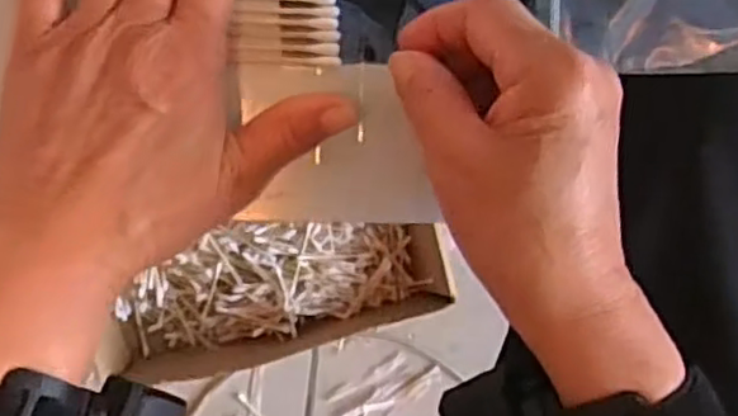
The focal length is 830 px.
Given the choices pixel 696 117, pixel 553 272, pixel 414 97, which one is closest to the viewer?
pixel 553 272

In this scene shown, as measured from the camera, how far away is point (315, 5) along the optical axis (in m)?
0.329

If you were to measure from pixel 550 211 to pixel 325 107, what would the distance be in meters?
0.100

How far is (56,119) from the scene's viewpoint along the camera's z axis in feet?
0.973

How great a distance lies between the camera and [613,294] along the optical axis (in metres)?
0.267

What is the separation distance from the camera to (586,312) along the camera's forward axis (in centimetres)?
25.8

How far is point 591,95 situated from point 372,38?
0.350 feet

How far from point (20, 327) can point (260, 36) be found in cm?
14.0

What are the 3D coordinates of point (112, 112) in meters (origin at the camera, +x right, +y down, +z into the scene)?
(-0.091, -0.034, 0.298)

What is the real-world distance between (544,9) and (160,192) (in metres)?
0.166

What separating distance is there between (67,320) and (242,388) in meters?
0.553

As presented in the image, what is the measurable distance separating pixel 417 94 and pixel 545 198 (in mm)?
63

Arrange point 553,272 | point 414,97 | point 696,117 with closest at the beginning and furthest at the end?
point 553,272
point 414,97
point 696,117

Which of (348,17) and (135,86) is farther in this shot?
(348,17)

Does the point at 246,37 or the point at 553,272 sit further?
the point at 246,37

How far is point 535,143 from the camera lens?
0.258 m

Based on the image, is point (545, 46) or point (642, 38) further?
point (642, 38)

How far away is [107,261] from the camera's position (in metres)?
0.288

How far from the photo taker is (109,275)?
0.290 meters

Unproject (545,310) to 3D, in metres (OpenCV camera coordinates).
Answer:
(0.056, 0.032, 0.262)

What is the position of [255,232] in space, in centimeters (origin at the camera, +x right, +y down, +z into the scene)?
(-10.1, 2.2, 74.9)

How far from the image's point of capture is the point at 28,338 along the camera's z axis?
27.3cm

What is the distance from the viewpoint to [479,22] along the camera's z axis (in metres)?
0.278
